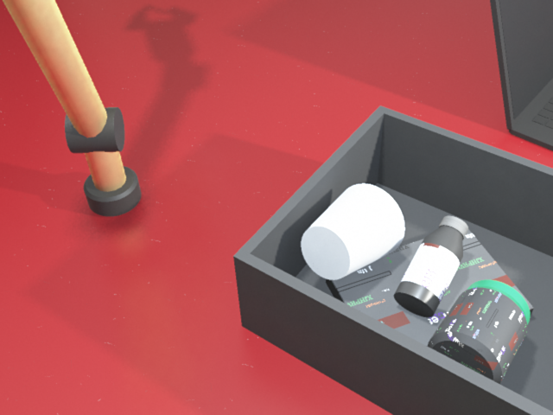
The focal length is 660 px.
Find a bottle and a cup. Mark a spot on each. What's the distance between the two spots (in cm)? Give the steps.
Bottle: pixel (432, 268), depth ≈ 69.5 cm
Cup: pixel (353, 232), depth ≈ 69.2 cm
Difference in the image plane ≈ 9.1 cm
Depth difference = 69.5 - 69.2 = 0.3 cm
Straight-line distance = √(difference in the image plane² + depth difference²) = √(9.1² + 0.3²) = 9.1 cm
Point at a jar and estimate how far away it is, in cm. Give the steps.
Pixel: (484, 328)
Edges: (452, 307), (520, 343)
Size in pixels = √((520 - 452)² + (343 - 307)²) = 77 px
True size ≈ 7.0 cm
Depth = focal length × true size / size in pixels = 660 × 7.0 / 77 = 60.0 cm
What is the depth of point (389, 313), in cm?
72.2
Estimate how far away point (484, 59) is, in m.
1.12
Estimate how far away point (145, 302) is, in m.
0.78
